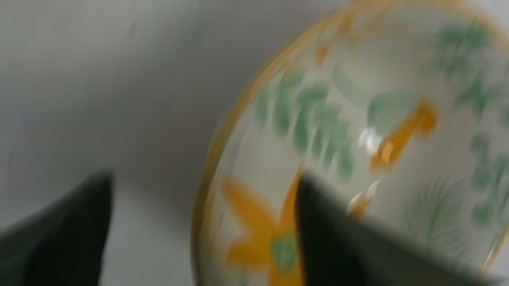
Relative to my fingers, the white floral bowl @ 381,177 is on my right.
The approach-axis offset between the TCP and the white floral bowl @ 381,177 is 0.032 m.
